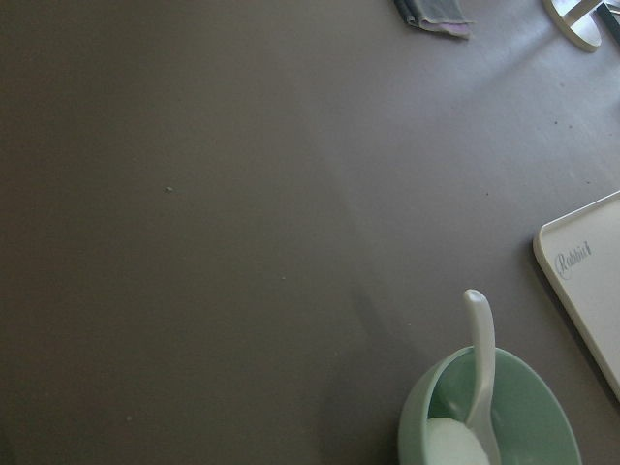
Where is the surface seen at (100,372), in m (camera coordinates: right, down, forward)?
(-0.110, 0.072, 0.237)

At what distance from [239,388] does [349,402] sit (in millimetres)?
77

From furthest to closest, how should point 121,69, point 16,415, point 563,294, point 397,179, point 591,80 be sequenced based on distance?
point 591,80 → point 563,294 → point 397,179 → point 121,69 → point 16,415

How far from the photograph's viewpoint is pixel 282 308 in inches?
11.92

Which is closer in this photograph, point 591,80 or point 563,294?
point 563,294

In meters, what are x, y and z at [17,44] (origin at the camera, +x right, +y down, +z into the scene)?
(-0.187, -0.123, 0.287)

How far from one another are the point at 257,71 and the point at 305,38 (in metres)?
0.08

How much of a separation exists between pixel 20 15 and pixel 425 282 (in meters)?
0.35

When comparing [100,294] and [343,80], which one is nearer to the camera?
[100,294]

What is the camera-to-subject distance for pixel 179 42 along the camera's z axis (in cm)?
35.3

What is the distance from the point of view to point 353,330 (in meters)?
0.32

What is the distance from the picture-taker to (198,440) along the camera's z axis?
0.808 feet

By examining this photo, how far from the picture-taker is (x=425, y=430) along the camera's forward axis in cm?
25.2

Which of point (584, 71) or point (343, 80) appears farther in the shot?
point (584, 71)

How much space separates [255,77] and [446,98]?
24.1 centimetres

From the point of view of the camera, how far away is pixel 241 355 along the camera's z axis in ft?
0.91

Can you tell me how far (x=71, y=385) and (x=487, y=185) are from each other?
0.42m

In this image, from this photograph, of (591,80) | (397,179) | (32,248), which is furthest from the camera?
(591,80)

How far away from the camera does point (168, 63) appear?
33.9 cm

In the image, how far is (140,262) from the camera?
0.27 meters

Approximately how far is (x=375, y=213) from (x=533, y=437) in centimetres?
19.9

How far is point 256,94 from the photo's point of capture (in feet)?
1.21

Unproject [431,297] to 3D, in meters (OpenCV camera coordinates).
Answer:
(0.100, 0.052, 0.373)
